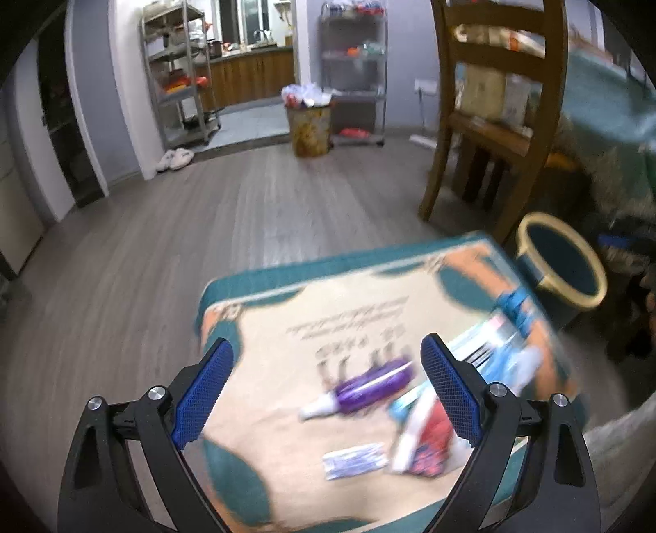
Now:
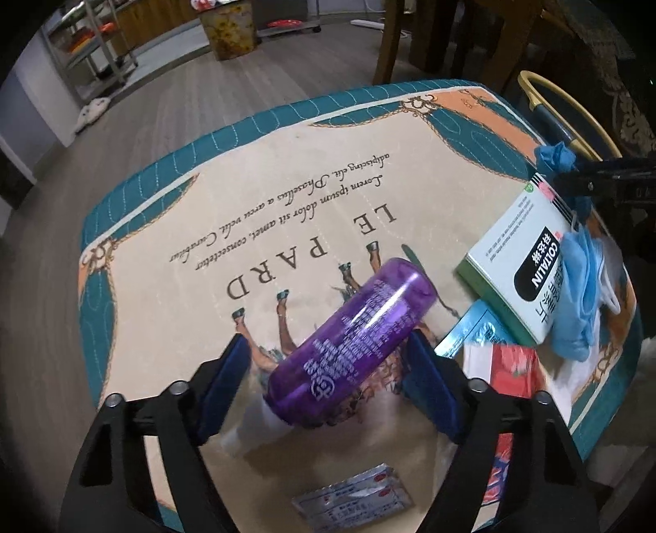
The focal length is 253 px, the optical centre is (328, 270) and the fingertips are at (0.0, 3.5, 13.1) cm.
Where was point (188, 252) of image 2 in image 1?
[297, 331]
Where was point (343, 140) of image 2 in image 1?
[385, 286]
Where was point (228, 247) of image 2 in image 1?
[320, 333]
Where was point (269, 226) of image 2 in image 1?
[342, 327]
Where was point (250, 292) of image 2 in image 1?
[328, 356]
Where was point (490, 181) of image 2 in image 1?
[460, 317]
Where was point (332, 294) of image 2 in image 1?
[367, 362]
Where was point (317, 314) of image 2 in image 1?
[359, 369]
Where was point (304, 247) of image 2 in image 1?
[357, 340]
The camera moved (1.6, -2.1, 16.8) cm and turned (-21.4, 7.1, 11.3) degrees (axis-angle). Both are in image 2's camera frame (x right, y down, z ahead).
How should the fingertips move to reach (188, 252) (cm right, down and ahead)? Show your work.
Match in image 1: (297, 331)
Lens distortion: too large to triangulate
Depth by eye ~ 14.5 cm
Right of the camera ~ -9.1 cm
Down from the camera ~ -1.1 cm
Offset = (right, down, depth) - fingertips = (-9.1, -1.1, 14.5) - (0.0, 3.5, 13.1) = (-9.1, -4.6, 1.4) cm
Between the fingers? no
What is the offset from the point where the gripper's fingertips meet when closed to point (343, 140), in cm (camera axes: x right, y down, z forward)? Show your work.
Match in image 1: (385, 286)
Lens distortion: too large to triangulate
Depth by eye ~ 17.6 cm
Right of the camera ~ 1.1 cm
Down from the camera ~ -10.0 cm
Offset = (right, down, depth) - fingertips = (1.1, -10.0, 17.6) - (0.0, 3.5, 13.1) = (1.1, -13.5, 4.5) cm
Between the fingers? no
